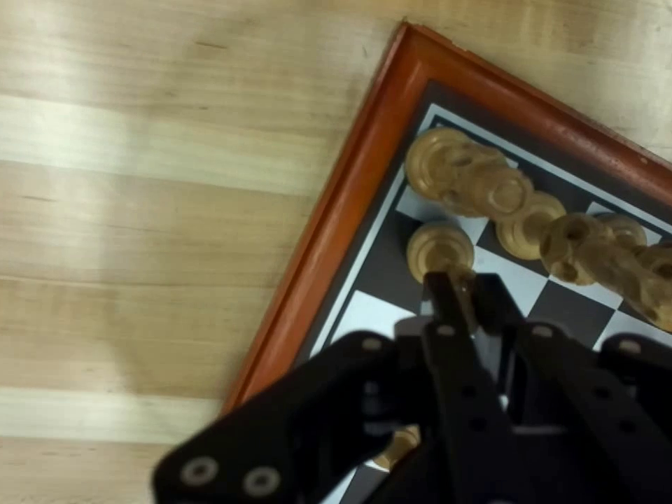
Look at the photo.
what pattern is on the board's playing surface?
dark and light checkered squares

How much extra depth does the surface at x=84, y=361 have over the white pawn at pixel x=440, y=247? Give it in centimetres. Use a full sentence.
The front-to-back separation from the white pawn at pixel x=440, y=247 back to the surface at x=84, y=361 is 4.3 cm.

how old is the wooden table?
can't tell from the photo

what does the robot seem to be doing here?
picking up or placing a chess piece

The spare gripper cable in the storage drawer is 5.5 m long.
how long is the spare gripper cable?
5.5 m

